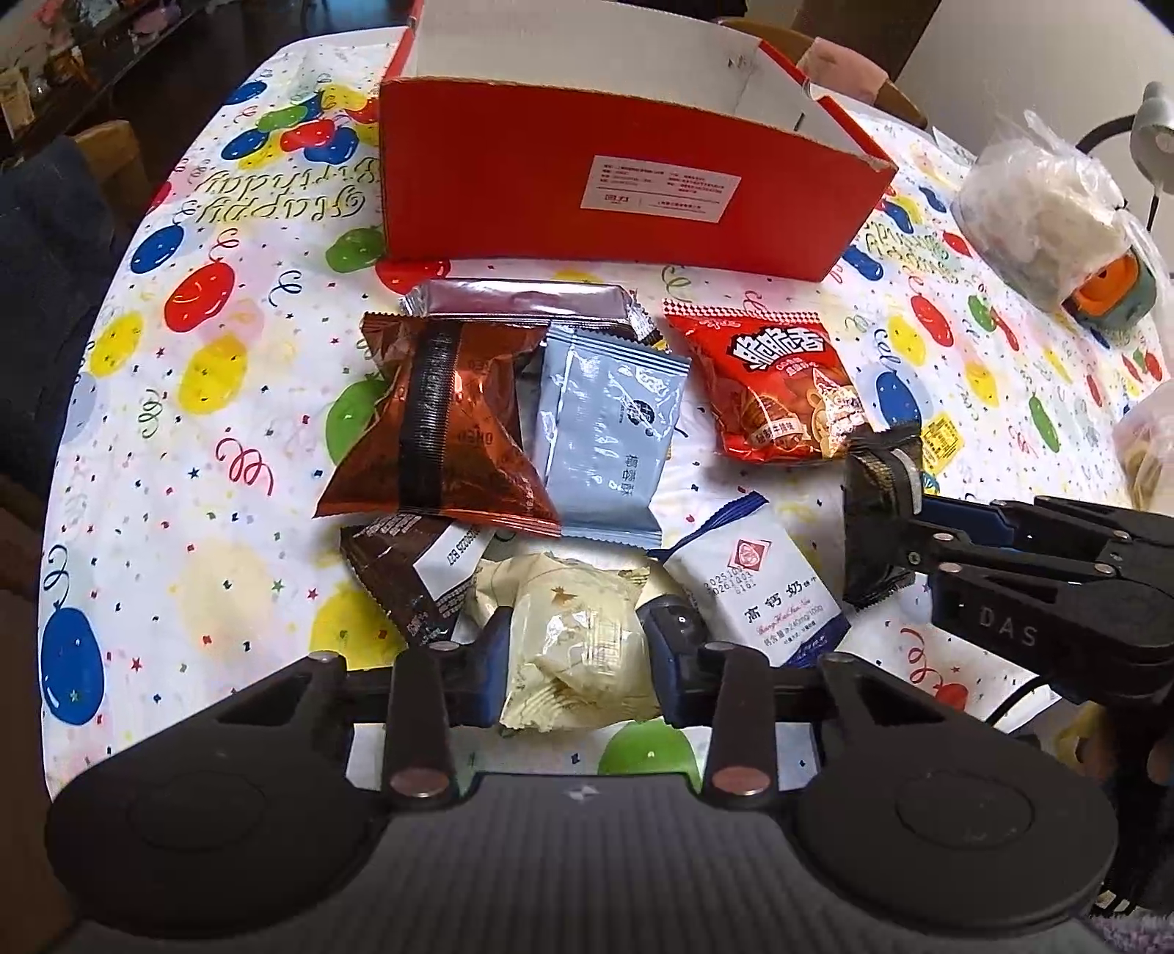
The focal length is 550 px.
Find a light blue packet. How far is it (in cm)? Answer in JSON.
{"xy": [608, 439], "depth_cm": 21.5}
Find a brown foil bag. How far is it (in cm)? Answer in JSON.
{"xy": [439, 434], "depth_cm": 18.0}
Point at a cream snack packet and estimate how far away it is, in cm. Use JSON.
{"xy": [573, 638], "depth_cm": 13.9}
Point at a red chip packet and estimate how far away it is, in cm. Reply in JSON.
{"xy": [777, 388], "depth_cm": 23.8}
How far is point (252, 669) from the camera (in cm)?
17.4
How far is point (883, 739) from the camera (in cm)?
6.2
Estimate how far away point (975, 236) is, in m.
0.450
